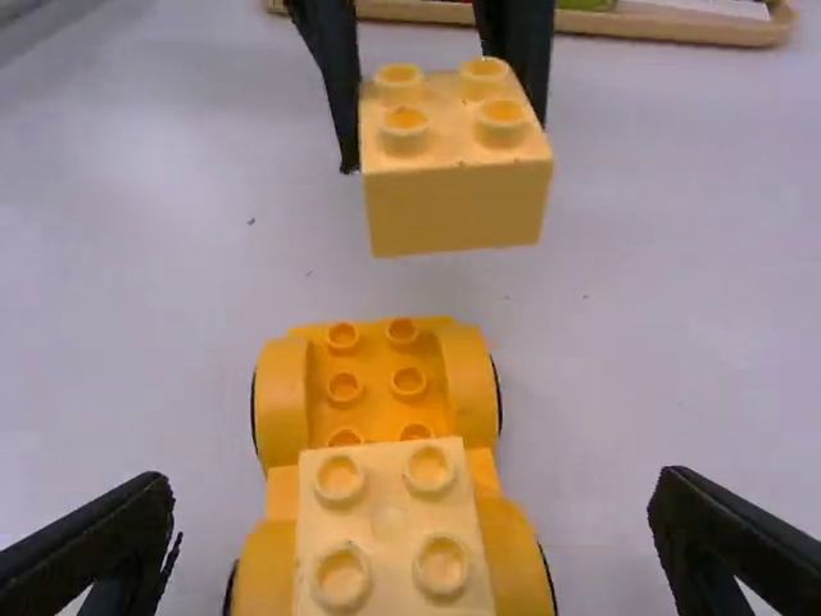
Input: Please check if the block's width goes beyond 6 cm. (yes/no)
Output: no
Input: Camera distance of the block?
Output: 8.5 cm
